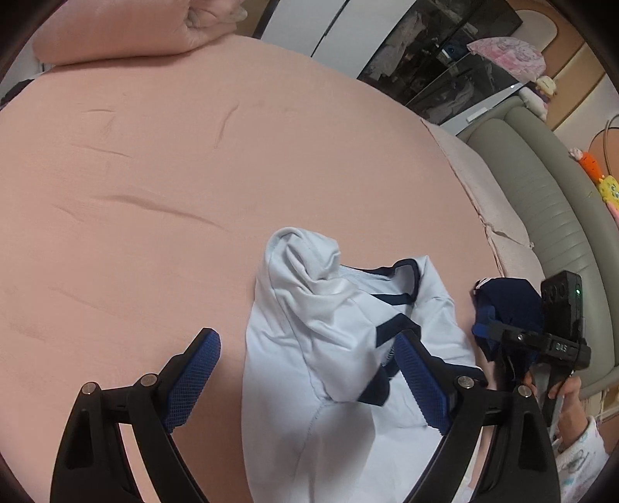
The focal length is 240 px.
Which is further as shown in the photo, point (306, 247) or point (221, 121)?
point (221, 121)

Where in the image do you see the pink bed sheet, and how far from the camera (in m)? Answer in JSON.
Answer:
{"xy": [174, 174], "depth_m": 0.232}

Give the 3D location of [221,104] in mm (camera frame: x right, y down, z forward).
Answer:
(-145, -268, 325)

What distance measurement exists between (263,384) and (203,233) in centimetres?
15.1

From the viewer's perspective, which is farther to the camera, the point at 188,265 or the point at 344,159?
the point at 344,159

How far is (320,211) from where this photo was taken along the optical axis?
0.999 feet

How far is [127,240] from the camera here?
7.09 inches

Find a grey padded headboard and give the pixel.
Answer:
(549,217)

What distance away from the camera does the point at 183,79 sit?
32.4 centimetres

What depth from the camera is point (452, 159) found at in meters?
0.786

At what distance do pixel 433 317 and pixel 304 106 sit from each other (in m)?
0.467

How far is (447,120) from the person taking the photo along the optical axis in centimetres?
171.2

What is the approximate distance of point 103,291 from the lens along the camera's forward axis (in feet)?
0.496

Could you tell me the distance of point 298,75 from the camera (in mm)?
537

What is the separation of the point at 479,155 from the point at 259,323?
1.452 m

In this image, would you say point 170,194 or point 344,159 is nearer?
point 170,194

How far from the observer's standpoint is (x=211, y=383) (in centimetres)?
16.5

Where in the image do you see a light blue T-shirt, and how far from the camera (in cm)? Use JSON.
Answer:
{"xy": [329, 348], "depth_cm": 15.5}

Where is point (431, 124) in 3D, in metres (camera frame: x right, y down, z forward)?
(0.636, -0.691, 0.941)

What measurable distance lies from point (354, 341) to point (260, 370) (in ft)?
0.253
